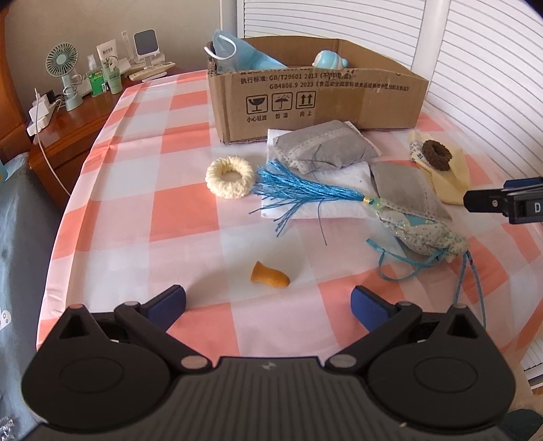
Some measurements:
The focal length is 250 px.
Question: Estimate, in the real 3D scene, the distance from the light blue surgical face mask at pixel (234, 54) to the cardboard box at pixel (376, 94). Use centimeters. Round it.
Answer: approx. 18 centimeters

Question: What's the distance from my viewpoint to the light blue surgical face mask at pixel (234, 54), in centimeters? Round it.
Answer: approx. 26 centimeters

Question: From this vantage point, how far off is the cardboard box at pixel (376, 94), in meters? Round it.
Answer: approx. 0.23 meters

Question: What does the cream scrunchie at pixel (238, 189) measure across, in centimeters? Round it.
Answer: approx. 4 centimeters

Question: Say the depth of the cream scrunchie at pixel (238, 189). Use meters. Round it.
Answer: approx. 0.20 meters

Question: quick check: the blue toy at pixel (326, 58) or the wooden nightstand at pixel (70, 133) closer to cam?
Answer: the blue toy

